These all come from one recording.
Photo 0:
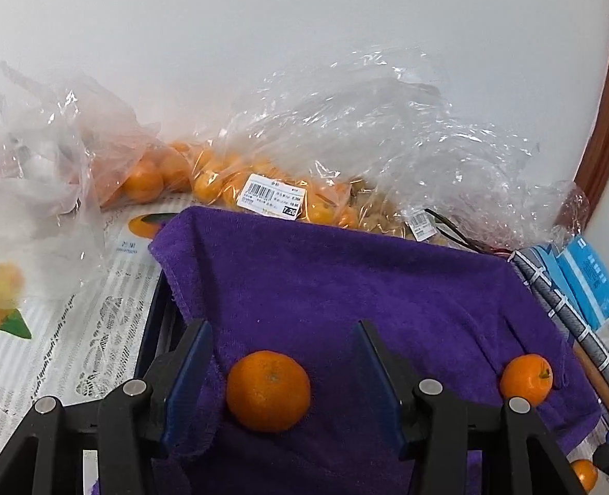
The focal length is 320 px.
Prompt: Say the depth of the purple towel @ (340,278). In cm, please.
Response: 25.2cm

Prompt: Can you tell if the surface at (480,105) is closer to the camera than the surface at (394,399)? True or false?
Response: false

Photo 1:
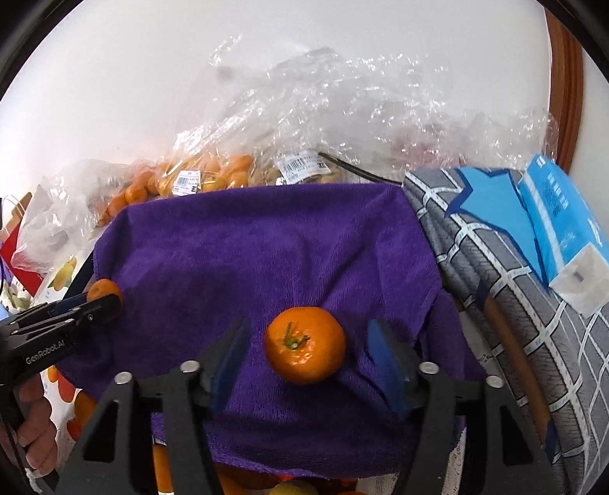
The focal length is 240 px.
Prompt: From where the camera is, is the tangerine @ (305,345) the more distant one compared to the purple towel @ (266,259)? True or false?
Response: false

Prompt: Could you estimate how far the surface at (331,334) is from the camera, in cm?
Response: 10.8cm

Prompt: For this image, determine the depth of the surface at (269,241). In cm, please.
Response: 21.0cm

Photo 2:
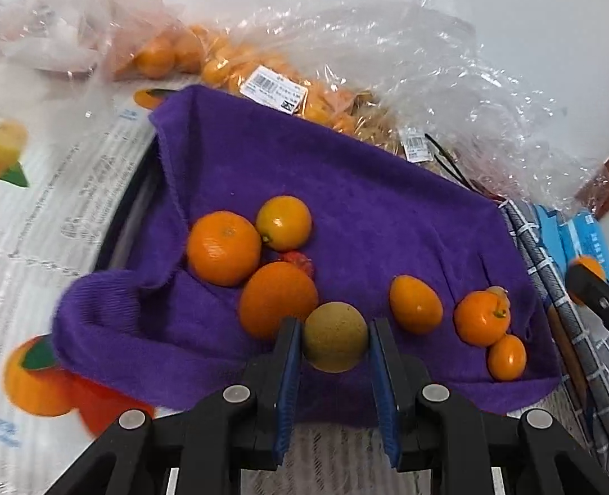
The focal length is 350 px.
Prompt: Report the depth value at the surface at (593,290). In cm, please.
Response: 14.7cm

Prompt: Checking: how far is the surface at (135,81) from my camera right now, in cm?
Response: 27.1cm

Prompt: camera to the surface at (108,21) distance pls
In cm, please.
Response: 15.2cm

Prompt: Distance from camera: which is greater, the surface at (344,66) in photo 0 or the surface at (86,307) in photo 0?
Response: the surface at (344,66) in photo 0

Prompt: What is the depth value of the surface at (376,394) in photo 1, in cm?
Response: 10.6cm

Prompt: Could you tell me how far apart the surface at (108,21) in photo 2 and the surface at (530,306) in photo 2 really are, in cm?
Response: 38.5cm

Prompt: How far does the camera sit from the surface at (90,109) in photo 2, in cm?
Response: 22.1cm

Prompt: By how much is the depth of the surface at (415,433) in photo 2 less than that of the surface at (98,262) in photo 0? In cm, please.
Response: 12.8cm

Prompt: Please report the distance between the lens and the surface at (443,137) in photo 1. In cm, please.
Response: 25.0cm

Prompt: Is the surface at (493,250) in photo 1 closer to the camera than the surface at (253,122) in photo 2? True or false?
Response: true

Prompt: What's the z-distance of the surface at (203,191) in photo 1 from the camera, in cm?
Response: 27.0cm

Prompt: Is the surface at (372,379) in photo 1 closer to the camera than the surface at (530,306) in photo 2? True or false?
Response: true

